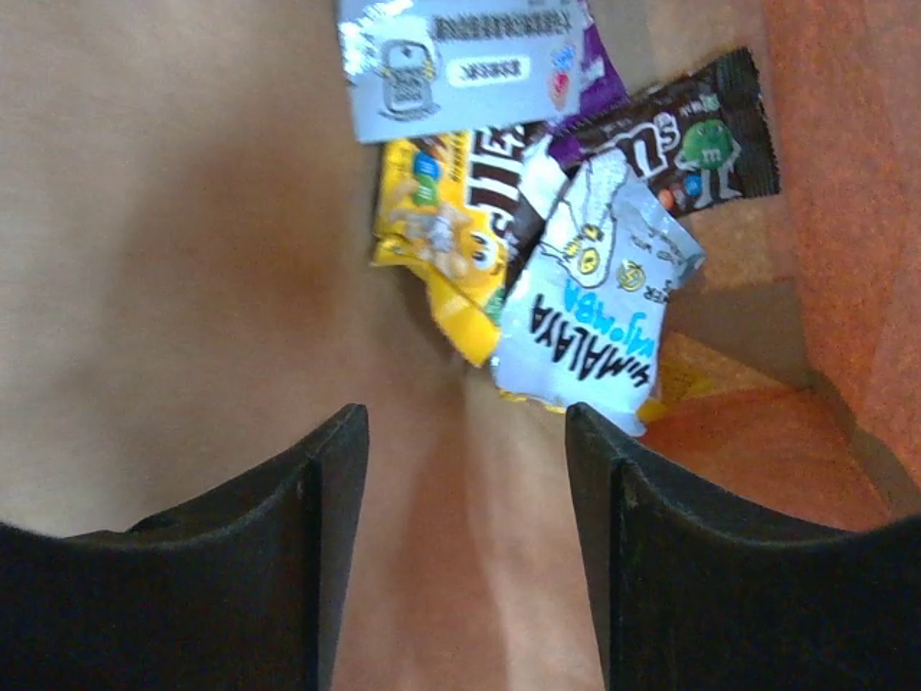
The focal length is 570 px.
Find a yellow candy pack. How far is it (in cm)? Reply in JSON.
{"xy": [449, 186], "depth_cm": 18.5}
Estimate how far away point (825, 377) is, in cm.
27.0
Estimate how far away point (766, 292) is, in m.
0.268
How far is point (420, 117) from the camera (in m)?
0.182
